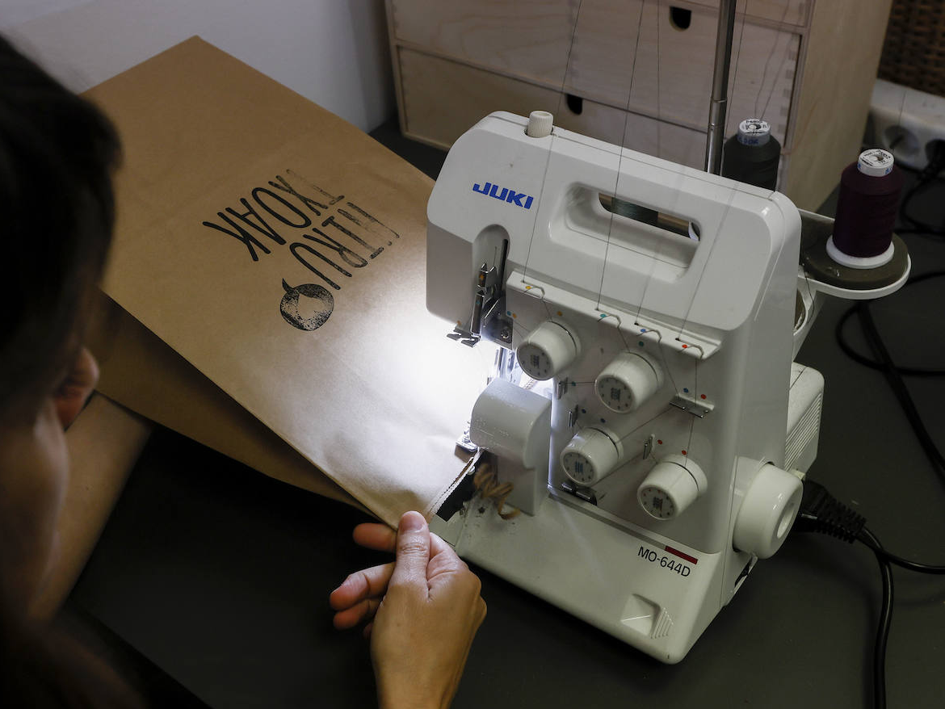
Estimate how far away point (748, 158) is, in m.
0.83
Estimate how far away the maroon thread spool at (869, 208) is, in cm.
79.7
